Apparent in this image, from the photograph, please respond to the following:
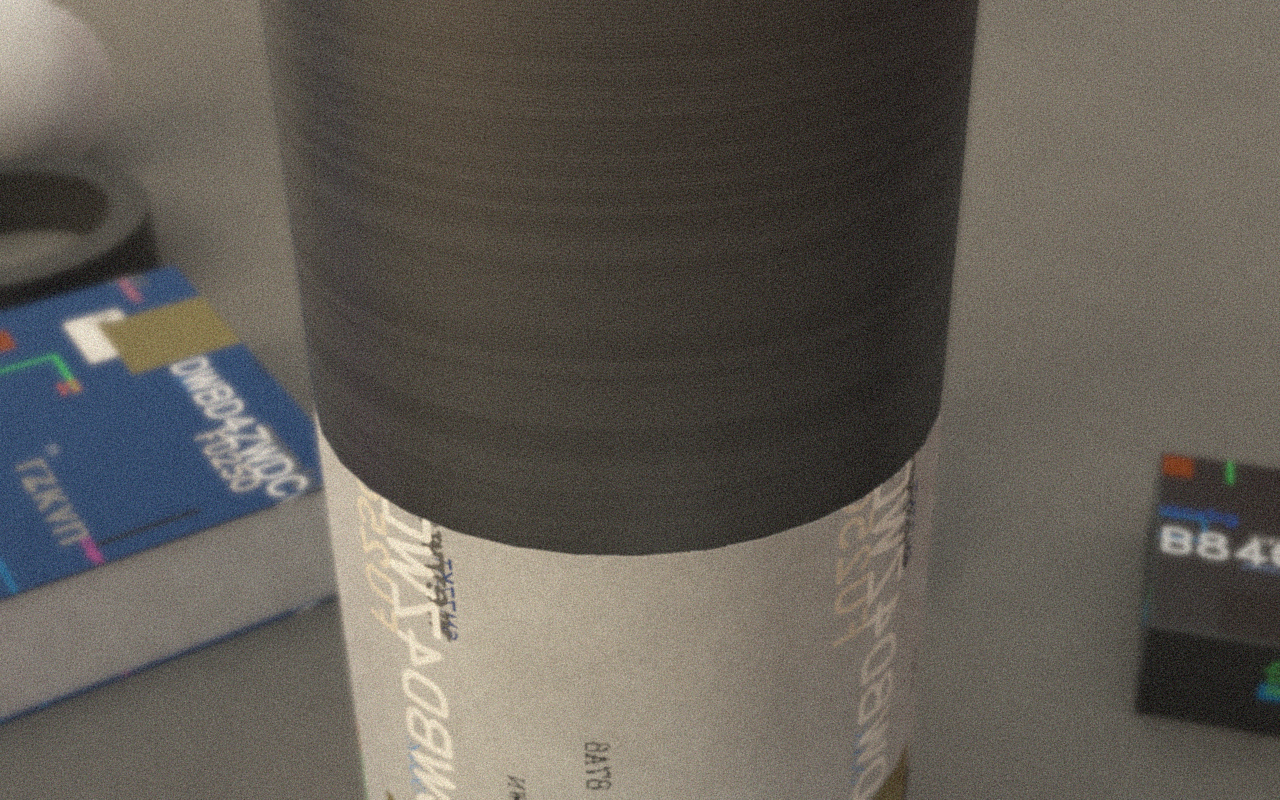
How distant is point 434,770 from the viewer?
0.783 feet

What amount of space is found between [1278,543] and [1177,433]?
0.09m

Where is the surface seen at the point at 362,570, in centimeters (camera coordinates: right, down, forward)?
(-3.7, 2.3, 23.1)

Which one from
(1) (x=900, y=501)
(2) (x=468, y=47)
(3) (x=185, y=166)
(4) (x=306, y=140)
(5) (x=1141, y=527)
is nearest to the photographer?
(2) (x=468, y=47)

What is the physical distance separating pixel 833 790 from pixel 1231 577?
19.9cm

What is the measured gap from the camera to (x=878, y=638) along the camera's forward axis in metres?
0.23

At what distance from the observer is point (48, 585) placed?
0.40 m

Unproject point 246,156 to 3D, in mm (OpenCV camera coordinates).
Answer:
(-156, -96, 684)

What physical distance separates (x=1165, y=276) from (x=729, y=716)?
411mm

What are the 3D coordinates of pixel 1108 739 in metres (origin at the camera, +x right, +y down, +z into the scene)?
(0.108, 0.078, 0.400)

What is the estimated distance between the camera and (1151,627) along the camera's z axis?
392 mm

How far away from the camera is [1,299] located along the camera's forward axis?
54.7 cm

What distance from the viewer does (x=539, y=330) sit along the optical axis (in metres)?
0.19

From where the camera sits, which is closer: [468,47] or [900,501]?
[468,47]

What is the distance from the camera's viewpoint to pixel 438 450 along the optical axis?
0.677ft

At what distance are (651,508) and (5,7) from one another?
52.0 centimetres

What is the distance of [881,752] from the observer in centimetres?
24.9

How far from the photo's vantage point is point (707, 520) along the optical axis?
206 millimetres

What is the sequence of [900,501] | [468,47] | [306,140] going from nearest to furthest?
[468,47] → [306,140] → [900,501]

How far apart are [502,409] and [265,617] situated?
10.22 inches

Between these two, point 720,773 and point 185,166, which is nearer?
point 720,773

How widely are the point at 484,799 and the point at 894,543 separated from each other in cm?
6.6

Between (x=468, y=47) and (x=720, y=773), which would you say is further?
(x=720, y=773)
